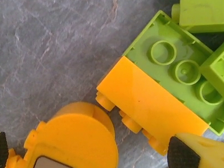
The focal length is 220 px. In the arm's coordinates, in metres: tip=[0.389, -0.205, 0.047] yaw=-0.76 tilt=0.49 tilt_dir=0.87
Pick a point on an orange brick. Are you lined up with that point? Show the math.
Orange brick: pixel (150, 105)
Going straight down, the gripper lands at: (88, 139)
Error right in the image ≈ 0.027 m
Error up in the image ≈ 0.015 m
Image right, in the arm's axes = (cos(yaw), sin(yaw)) = (cos(-0.76), sin(-0.76)) = (0.725, -0.689)
Image up, in the arm's axes = (-sin(yaw), cos(yaw)) = (0.689, 0.725)
Move = error right * image right + error up * image up = 0.027 * (0.725, -0.689) + 0.015 * (0.689, 0.725) = (0.030, -0.008) m
New position = tip + move = (0.389, -0.205) + (0.030, -0.008) = (0.419, -0.213) m
Distance to move = sqrt(0.030^2 + (-0.008)^2) = 0.031 m
Lined up (within 0.02 m)? 0.031 >= 0.02, so no
